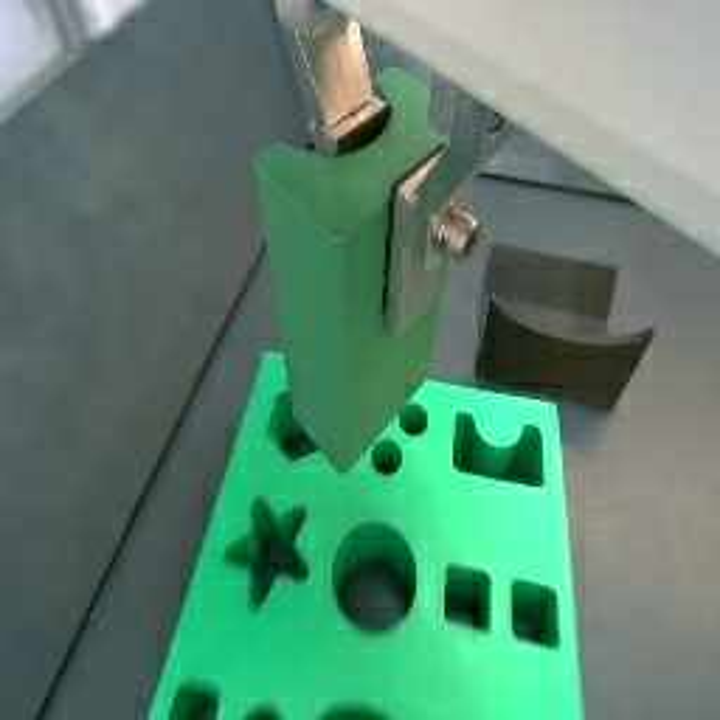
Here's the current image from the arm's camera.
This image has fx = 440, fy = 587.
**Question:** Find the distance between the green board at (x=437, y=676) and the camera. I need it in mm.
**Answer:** 243

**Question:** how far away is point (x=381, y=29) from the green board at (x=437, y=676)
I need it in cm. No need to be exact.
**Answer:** 24

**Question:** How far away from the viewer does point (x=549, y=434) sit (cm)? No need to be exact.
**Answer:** 32

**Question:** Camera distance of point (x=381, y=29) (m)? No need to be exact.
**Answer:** 0.08

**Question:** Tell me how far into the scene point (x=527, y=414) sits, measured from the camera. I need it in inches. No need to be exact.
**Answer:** 13

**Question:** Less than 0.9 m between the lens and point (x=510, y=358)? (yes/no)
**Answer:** Yes

